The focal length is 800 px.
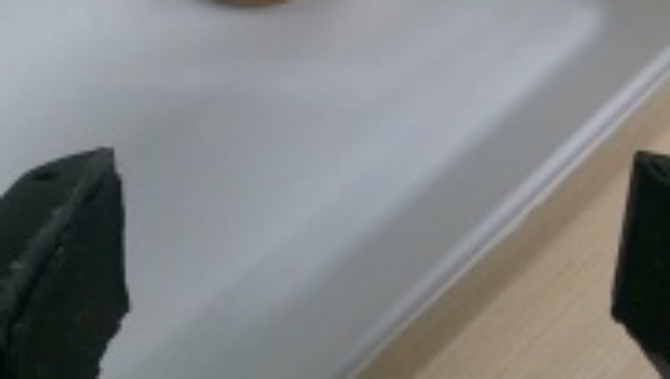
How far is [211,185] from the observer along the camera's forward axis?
0.197 m

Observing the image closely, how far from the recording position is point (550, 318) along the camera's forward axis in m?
0.191

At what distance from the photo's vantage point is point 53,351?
0.248 feet

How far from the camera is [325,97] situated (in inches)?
8.08

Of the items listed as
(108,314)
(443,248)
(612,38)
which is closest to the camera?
(108,314)

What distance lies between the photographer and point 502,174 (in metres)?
0.185

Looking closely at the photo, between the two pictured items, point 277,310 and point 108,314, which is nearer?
point 108,314

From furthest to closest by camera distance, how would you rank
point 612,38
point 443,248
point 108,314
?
point 612,38 > point 443,248 > point 108,314

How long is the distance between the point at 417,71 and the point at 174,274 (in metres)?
0.081

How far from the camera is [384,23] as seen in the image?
21.3cm

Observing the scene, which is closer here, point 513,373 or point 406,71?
point 513,373

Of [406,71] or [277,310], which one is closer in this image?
[277,310]

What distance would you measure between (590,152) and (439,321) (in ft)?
0.193

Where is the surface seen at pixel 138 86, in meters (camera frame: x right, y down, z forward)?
(-0.051, -0.027, 0.203)

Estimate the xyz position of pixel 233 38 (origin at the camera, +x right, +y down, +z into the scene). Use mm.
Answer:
(-27, -40, 209)

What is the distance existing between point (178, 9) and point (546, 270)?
11.6 cm

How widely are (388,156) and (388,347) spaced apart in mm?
47

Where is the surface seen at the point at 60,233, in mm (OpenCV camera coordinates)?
(-27, 4, 79)

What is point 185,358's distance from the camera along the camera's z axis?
18.3cm

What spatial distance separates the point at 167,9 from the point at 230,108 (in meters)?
0.034

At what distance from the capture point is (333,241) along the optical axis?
0.635 ft

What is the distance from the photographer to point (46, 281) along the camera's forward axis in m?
0.074
